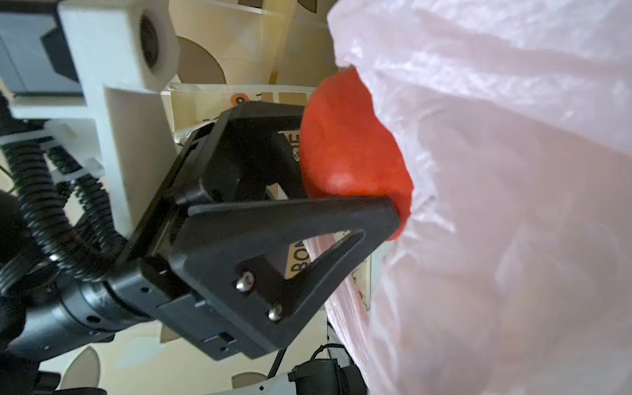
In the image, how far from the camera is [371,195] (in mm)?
151

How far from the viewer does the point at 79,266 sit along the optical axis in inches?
6.46

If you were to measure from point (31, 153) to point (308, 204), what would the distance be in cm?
9.8

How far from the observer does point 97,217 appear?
0.586ft

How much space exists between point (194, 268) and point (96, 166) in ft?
0.197

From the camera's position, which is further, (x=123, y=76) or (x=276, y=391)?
(x=276, y=391)

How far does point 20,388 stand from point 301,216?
18.7cm

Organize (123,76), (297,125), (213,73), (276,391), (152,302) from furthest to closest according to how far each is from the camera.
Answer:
(213,73) > (276,391) > (297,125) > (152,302) > (123,76)

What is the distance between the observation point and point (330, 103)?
158mm

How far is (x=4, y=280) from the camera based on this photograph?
7.75 inches

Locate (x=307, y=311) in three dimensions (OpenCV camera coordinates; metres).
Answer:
(-0.001, 0.046, 0.173)

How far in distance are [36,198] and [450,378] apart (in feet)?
0.503

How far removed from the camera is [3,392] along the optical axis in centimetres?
23.6

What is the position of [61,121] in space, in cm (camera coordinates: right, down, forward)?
(-8.8, -2.7, 16.0)

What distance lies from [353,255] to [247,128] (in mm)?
91

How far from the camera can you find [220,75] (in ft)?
2.766

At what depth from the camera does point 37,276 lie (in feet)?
0.692

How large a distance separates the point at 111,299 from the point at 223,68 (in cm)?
71.9

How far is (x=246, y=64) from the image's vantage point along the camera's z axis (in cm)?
85.4

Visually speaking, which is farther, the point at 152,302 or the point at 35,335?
the point at 35,335

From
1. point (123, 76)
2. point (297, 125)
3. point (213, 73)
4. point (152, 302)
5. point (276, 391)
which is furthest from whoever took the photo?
point (213, 73)

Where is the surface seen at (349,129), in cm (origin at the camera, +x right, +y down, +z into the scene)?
(1.5, -2.6, 14.9)
